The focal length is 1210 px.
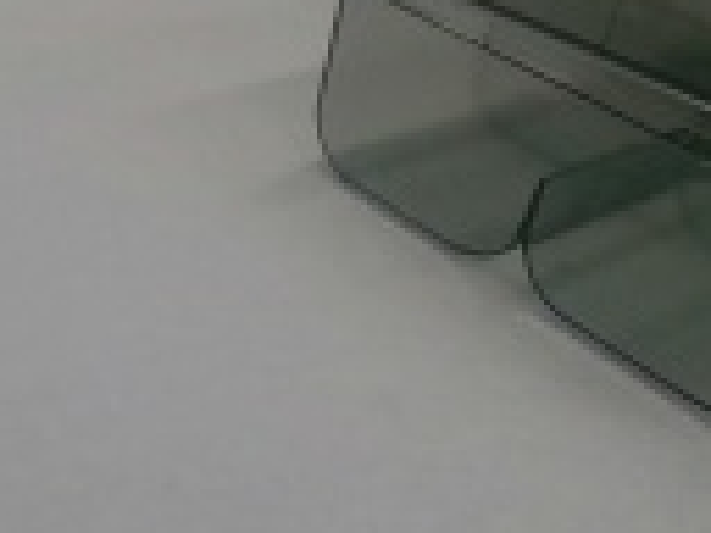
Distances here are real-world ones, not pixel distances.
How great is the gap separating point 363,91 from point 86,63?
86 mm

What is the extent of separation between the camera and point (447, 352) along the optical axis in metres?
0.239

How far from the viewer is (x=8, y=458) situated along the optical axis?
181mm

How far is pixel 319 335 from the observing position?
0.233 metres

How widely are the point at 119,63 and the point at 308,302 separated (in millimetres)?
115

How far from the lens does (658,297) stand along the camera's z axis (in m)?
0.240

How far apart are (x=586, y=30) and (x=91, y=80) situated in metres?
0.124

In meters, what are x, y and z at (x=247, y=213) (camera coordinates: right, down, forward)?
(-0.025, -0.012, 0.268)

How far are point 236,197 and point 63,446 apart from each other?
0.325ft

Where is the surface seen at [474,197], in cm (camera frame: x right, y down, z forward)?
(2.3, -1.4, 26.4)

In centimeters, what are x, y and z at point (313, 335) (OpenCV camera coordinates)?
(-0.9, 1.3, 23.3)

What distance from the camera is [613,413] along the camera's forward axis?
23.5 centimetres

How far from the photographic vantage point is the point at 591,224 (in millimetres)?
243

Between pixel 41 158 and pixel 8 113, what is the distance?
0.023 m

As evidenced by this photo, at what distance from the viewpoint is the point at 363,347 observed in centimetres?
23.5

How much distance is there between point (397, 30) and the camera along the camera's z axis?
0.266 metres

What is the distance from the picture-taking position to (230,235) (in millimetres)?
258
